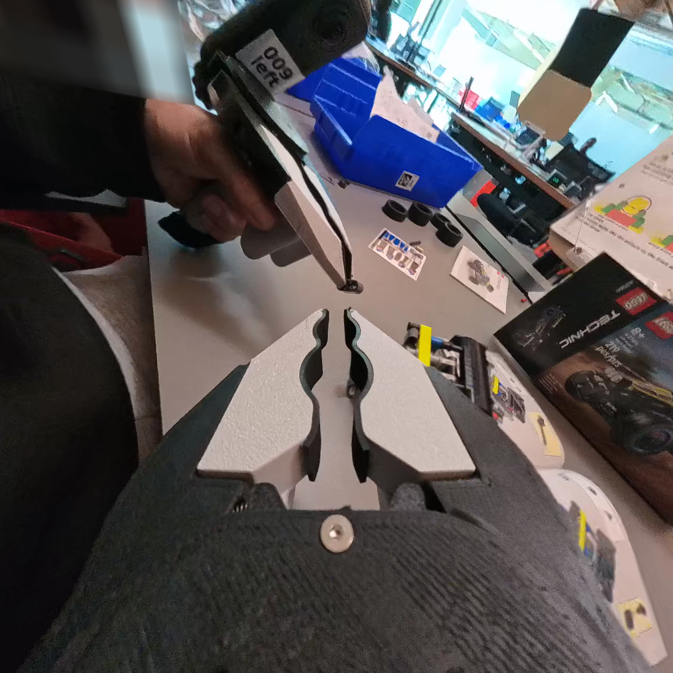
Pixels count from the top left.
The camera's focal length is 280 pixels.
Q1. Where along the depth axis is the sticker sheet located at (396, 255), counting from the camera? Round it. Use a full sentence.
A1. In camera coordinates, the sticker sheet located at (396, 255) has a depth of 40 cm.

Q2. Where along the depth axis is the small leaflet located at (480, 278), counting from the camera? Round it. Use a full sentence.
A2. In camera coordinates, the small leaflet located at (480, 278) has a depth of 47 cm.

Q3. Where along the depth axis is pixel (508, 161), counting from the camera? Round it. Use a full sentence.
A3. In camera coordinates, pixel (508, 161) has a depth of 164 cm.

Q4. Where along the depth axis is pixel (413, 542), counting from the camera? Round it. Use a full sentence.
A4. In camera coordinates, pixel (413, 542) has a depth of 5 cm.

